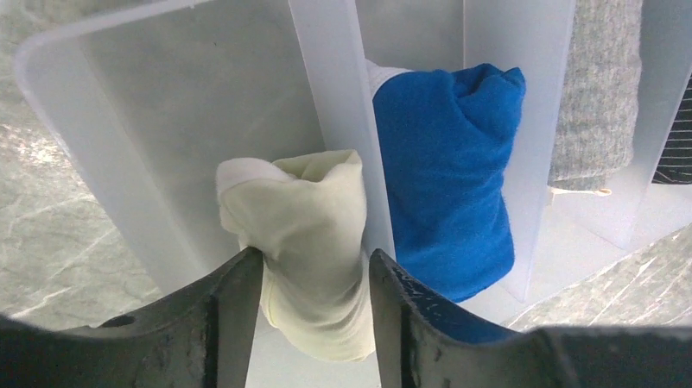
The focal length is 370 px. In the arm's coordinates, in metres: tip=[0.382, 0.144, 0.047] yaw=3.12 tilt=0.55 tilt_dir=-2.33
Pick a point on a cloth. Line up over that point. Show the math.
Cloth: pixel (291, 200)
Where the gripper would land: (314, 252)
Offset right in the picture ≈ -0.013 m
Offset up in the picture ≈ 0.031 m
Picture right, in the arm's axes = (cos(yaw), sin(yaw)) = (cos(3.12), sin(3.12)) = (-1.000, 0.022)
Picture up, in the arm's axes = (-sin(yaw), cos(yaw)) = (-0.022, -1.000)
Move = offset right × picture right + offset up × picture up = -0.013 × (-1.000, 0.022) + 0.031 × (-0.022, -1.000) = (0.012, -0.031) m
Target = tip + move = (0.382, 0.144) + (0.012, -0.031) = (0.394, 0.113) m
Length of the move = √(0.012² + (-0.031)²) = 0.033 m
Lined up before moving (within 0.02 m)? 0.033 ≥ 0.02, so no
